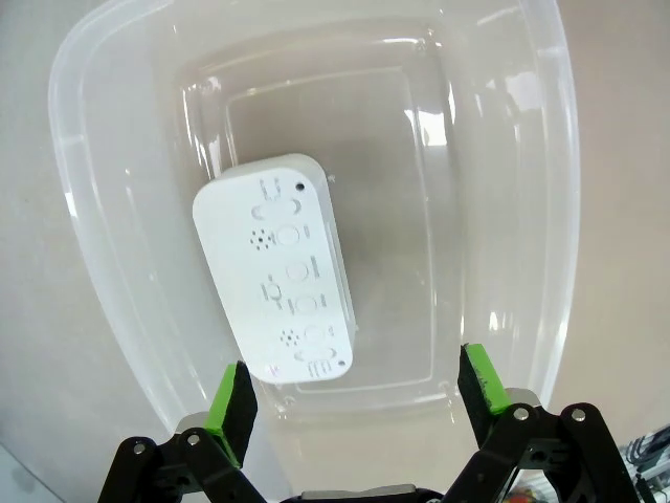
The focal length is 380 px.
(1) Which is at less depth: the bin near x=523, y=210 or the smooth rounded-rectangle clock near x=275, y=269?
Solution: the smooth rounded-rectangle clock
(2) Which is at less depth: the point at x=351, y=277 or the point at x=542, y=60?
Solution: the point at x=542, y=60
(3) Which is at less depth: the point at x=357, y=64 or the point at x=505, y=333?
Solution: the point at x=357, y=64
